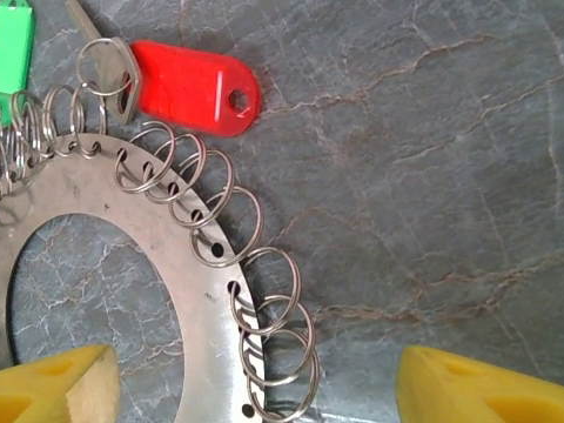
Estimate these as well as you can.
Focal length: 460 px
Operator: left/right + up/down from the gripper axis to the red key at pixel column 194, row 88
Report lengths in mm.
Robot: left by 17 mm; up by 43 mm
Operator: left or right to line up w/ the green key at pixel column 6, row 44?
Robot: left
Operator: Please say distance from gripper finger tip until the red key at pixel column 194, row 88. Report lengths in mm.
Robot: 74 mm
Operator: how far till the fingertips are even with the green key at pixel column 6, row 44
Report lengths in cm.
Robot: 10.9 cm
